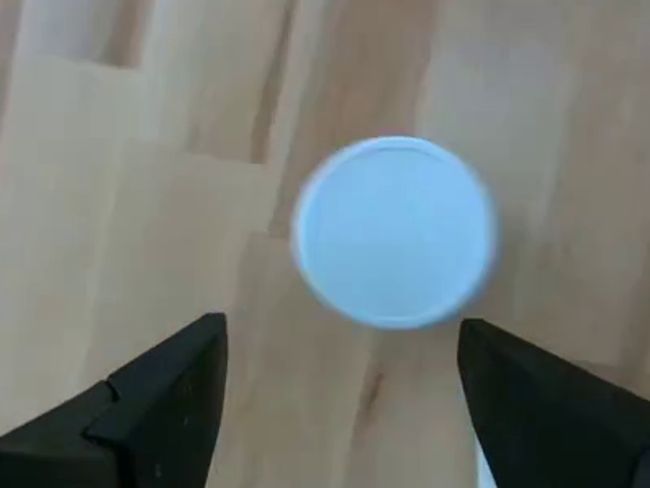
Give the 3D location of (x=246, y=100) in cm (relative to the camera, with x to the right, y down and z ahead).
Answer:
(-2.5, -4.5, 16.8)

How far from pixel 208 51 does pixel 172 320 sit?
0.285 feet

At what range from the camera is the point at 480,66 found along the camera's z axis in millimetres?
164

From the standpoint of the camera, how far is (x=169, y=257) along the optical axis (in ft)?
0.556

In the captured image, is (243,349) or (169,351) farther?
(243,349)

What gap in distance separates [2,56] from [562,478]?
0.196 m

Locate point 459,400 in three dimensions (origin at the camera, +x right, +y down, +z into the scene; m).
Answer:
(0.041, 0.048, 0.165)

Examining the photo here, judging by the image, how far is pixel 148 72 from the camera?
17.0 centimetres

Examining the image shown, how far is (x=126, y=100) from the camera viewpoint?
17.0 centimetres

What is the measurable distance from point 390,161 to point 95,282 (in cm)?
11.8

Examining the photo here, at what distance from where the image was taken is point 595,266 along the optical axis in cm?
16.2

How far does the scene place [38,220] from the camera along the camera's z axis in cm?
17.2

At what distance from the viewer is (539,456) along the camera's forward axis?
0.258 feet

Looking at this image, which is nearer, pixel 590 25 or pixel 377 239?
pixel 377 239

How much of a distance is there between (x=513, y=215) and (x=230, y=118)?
93 mm

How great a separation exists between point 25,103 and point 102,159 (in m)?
0.033

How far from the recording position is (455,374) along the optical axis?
165 mm

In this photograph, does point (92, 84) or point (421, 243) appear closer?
point (421, 243)

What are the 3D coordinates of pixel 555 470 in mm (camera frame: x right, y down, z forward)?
(32, 32, 75)

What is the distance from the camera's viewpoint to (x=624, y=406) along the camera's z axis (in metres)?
0.070

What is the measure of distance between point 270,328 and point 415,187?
0.088 meters
